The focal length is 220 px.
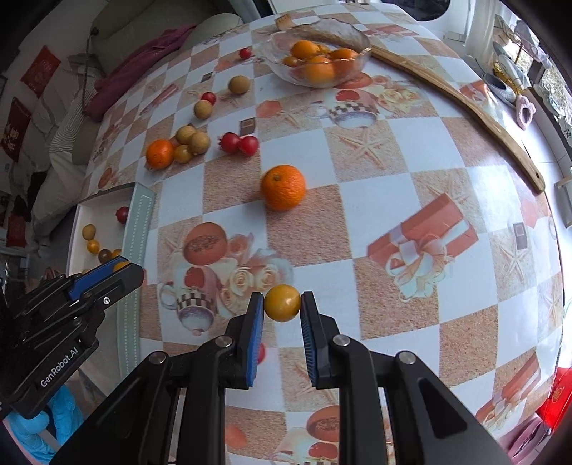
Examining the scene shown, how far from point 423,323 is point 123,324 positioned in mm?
282

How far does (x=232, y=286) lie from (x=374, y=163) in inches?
6.36

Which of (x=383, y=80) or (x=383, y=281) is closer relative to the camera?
(x=383, y=281)

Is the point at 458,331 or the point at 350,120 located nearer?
the point at 458,331

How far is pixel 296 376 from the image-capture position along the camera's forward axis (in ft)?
0.502

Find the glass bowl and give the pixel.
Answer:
(272,43)

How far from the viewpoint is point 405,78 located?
0.173 m

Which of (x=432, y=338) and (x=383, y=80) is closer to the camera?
(x=432, y=338)

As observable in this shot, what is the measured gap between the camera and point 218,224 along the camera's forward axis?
0.653ft

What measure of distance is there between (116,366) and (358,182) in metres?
0.368

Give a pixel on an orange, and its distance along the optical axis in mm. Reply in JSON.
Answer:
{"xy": [283, 191], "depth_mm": 158}

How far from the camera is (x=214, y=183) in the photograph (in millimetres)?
210

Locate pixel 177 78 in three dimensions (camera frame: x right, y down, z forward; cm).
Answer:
(-20.0, -32.0, 29.8)

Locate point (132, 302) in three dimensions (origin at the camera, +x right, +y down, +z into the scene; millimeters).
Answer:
(-165, 65, 198)

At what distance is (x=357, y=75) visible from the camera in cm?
19.0

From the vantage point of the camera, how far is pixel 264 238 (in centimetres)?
18.3

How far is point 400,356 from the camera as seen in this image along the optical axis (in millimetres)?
64

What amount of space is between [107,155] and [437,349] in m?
0.576

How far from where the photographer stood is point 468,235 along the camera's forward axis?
0.437 ft
